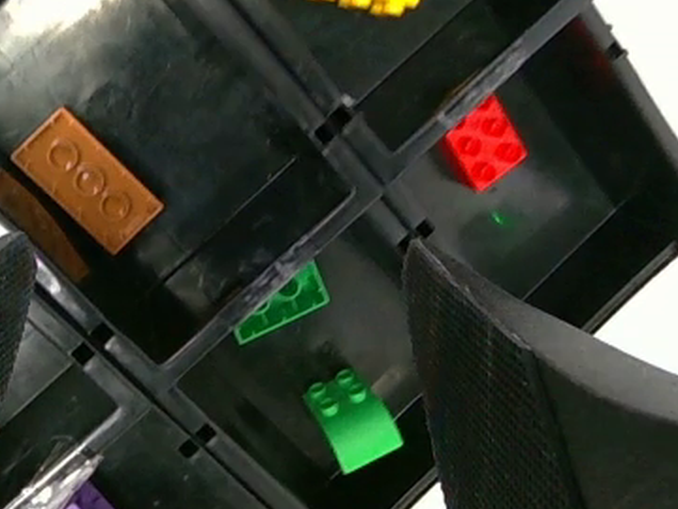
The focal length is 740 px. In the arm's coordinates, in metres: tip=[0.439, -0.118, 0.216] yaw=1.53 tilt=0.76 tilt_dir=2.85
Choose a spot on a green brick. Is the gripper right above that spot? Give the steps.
Green brick: at (304, 293)
Spot straight below the gripper: (134, 135)
Offset right in the picture ≈ 0.079 m
Offset up in the picture ≈ -0.076 m
Picture right, in the arm's axes = (cos(yaw), sin(yaw)) = (cos(1.53), sin(1.53)) = (0.041, 0.999)
Picture up, in the arm's axes = (-sin(yaw), cos(yaw)) = (-0.999, 0.041)
Move = offset right * picture right + offset up * picture up = 0.079 * (0.041, 0.999) + (-0.076) * (-0.999, 0.041) = (0.079, 0.076) m
Target = tip + move = (0.439, -0.118) + (0.079, 0.076) = (0.518, -0.042) m
Distance to move = sqrt(0.079^2 + 0.076^2) = 0.110 m
Lined up (within 0.02 m)? 0.110 >= 0.02, so no
